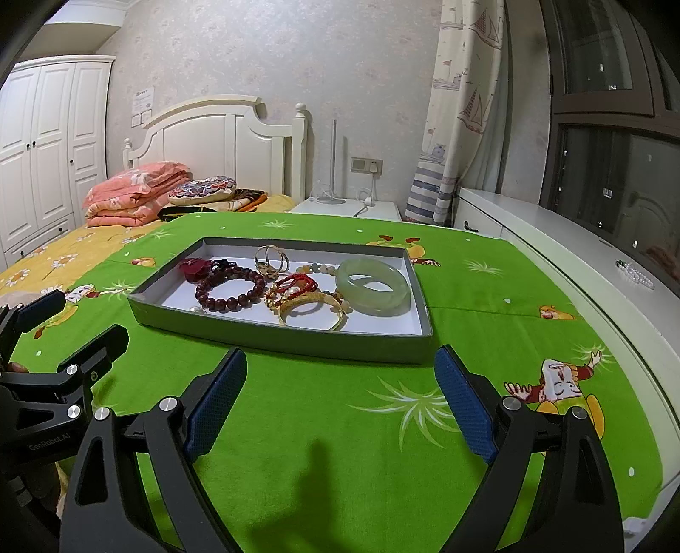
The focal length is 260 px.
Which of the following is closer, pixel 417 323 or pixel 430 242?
pixel 417 323

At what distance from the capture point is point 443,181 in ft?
2.918

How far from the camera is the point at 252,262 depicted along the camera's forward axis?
343 millimetres

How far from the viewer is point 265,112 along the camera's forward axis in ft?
4.154

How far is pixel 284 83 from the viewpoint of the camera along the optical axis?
46.11 inches

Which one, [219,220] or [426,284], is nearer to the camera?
[426,284]

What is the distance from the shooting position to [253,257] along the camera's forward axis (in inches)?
13.88

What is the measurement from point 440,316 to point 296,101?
1.475 meters

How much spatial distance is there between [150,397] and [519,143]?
123.7cm

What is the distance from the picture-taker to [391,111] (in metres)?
1.197

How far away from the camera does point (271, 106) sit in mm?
1248

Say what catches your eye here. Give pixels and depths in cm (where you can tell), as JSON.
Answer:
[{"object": "gold bangle", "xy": [313, 313]}, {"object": "pale green jade bangle", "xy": [372, 287]}, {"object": "dark red bead bracelet", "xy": [232, 289]}, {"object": "white floor", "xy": [179, 277], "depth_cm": 29.2}]

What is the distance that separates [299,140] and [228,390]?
147.5 centimetres

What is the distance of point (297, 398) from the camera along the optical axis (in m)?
0.171

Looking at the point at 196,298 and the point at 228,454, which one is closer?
the point at 228,454

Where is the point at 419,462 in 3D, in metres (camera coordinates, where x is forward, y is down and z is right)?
(0.129, 0.111, 0.048)

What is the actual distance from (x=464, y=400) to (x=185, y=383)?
0.629ft

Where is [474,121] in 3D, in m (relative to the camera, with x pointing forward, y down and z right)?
(0.724, -0.573, 0.472)
